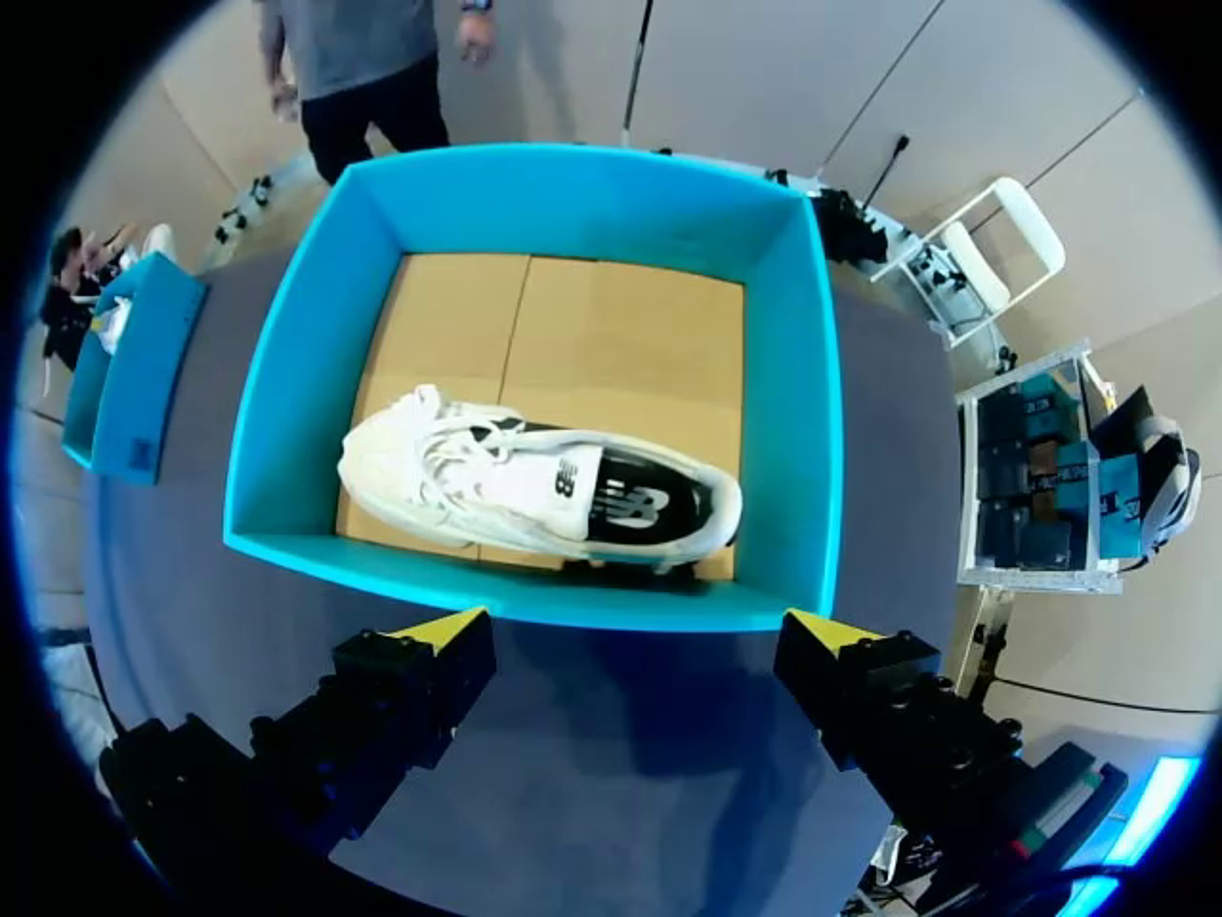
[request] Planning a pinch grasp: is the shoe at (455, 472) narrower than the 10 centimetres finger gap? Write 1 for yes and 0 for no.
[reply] 1
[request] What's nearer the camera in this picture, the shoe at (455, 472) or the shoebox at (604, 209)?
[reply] the shoe
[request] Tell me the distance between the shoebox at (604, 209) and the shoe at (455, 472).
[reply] approx. 23.4 centimetres
